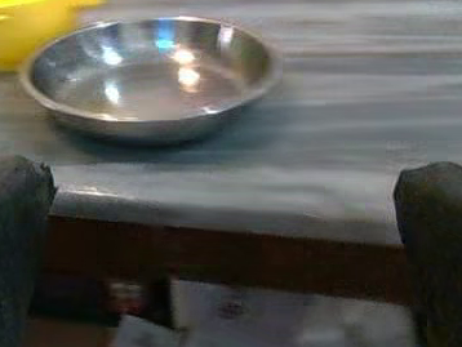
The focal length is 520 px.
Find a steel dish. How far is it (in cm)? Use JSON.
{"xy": [145, 76], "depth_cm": 36.5}
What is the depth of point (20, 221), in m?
0.08
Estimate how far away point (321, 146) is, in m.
0.31
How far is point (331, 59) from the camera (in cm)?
41.3
